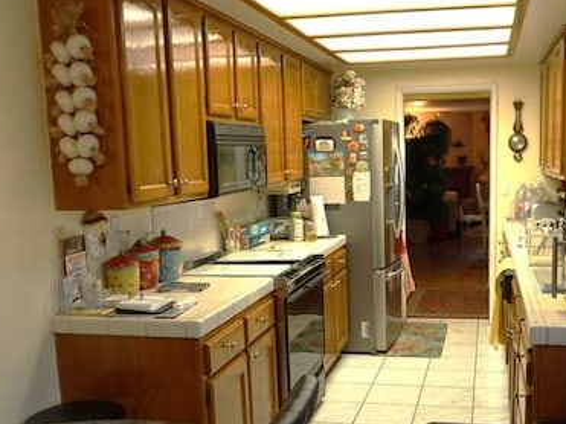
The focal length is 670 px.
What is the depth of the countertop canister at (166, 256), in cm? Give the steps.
Opposite edges: (163, 229), (173, 282)
True size ~ 27.0 cm
Apparent size = sqrt((173 - 163)**2 + (282 - 229)**2) = 54 px
Depth = focal length * true size / apparent size = 670 * 27.0 / 54 = 335.0 cm
